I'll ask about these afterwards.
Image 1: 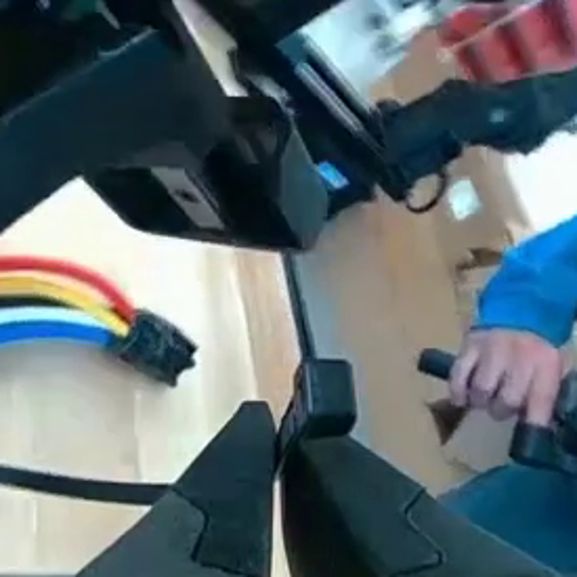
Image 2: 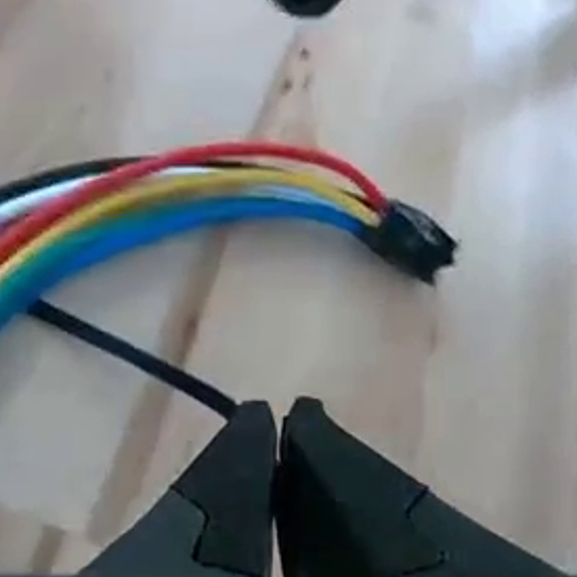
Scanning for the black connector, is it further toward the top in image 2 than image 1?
yes

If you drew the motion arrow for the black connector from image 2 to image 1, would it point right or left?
left

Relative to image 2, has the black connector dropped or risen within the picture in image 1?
dropped

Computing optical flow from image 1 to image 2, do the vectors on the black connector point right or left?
right

